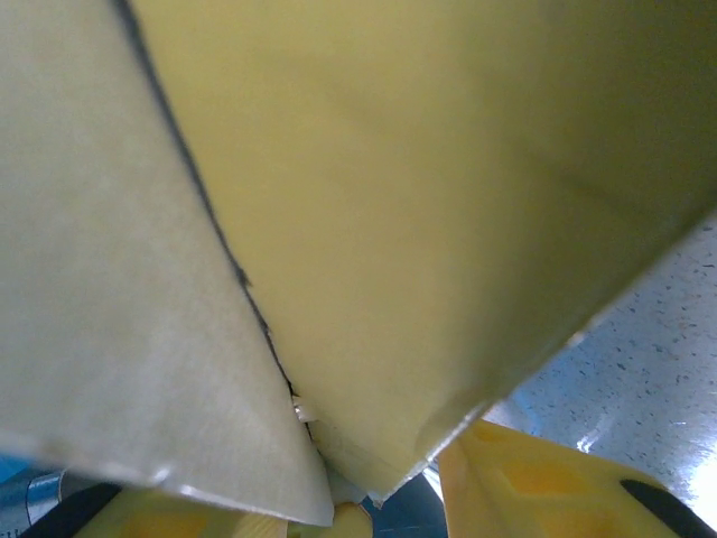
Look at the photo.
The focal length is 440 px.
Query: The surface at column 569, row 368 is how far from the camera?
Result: Approximately 243 mm
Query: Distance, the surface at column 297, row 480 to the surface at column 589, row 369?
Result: Approximately 195 mm
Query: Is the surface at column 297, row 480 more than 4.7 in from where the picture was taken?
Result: No
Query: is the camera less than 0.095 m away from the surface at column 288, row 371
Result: Yes
